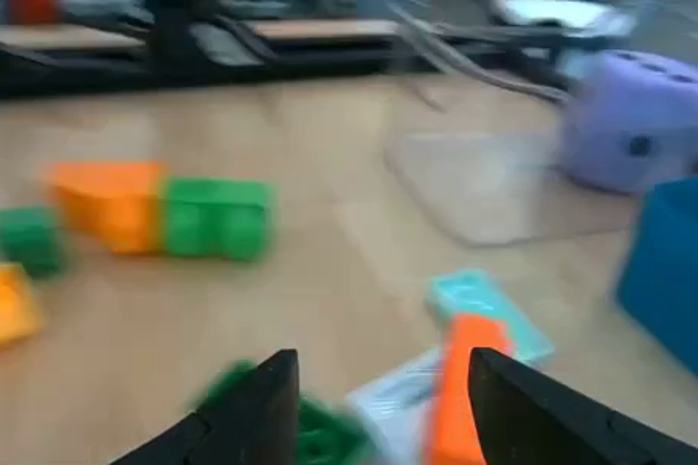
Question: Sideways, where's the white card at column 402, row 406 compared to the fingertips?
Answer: right by 1.7 cm

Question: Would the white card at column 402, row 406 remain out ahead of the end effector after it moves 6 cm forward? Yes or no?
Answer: yes

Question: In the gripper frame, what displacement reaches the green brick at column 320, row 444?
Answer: left by 1.6 cm, down by 6.7 cm, forward by 5.8 cm

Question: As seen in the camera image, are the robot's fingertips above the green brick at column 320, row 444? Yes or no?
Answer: yes

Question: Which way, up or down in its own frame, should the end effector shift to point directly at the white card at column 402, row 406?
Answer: down

